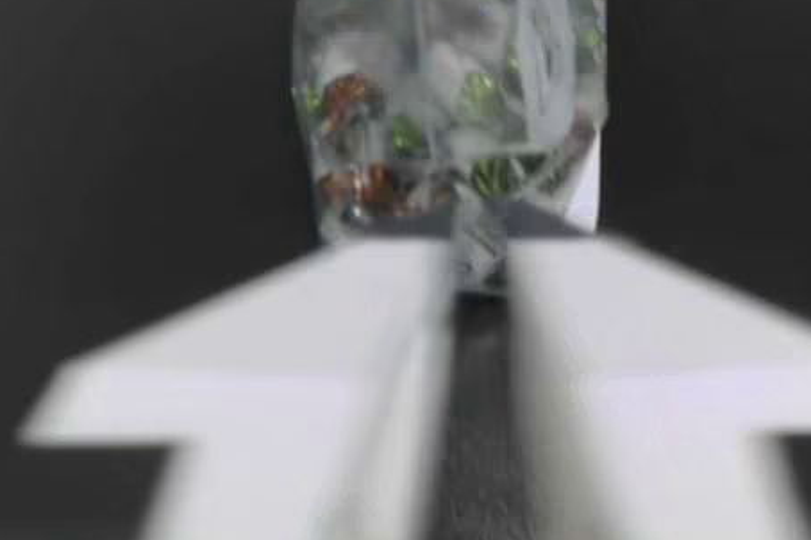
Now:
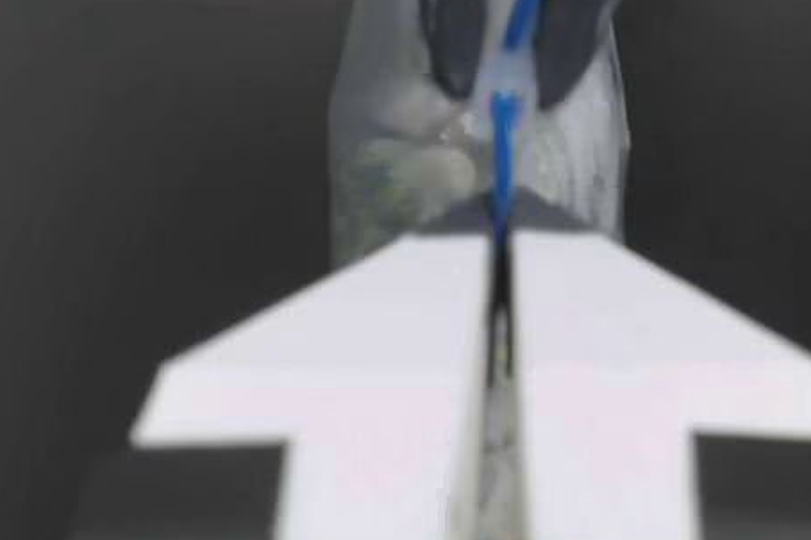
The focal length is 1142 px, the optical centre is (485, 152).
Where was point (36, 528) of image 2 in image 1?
[46, 266]
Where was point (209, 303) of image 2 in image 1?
[207, 70]
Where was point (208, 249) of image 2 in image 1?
[204, 21]
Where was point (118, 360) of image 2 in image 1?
[120, 120]
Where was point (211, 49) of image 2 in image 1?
out of view
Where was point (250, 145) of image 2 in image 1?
out of view
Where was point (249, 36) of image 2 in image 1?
out of view
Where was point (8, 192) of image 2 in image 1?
out of view
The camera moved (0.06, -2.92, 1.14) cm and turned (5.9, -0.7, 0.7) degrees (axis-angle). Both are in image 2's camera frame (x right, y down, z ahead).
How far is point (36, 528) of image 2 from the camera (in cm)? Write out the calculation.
Same point in image 1: (46, 266)
Lens distortion: small
With the camera's turn undone = (46, 266) rotated by (-5.9, 0.7, -0.7) degrees = (57, 391)
Shift in y = 391 − 528 = -137 px
Pixels from centre = 391 − 152 = 239 px
Depth = (focal length × move down − pixels from centre × move ahead) ÷ shift = (1142 × (-2.92) − 239 × 1.14) ÷ (-137) = (-3334.64 − 272.46) ÷ (-137) = -3607.1 ÷ (-137) = 26.3 cm
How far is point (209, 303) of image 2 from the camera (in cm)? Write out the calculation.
Same point in image 1: (207, 70)
Lens distortion: small
With the camera's turn undone = (207, 70) rotated by (-5.9, 0.7, -0.7) degrees = (222, 191)
Shift in y = 191 − 303 = -112 px
Pixels from centre = 191 − 152 = 39 px
Depth = (focal length × move down − pixels from centre × move ahead) ÷ shift = (1142 × (-2.92) − 39 × 1.14) ÷ (-112) = (-3334.64 − 44.46) ÷ (-112) = -3379.1 ÷ (-112) = 30.2 cm
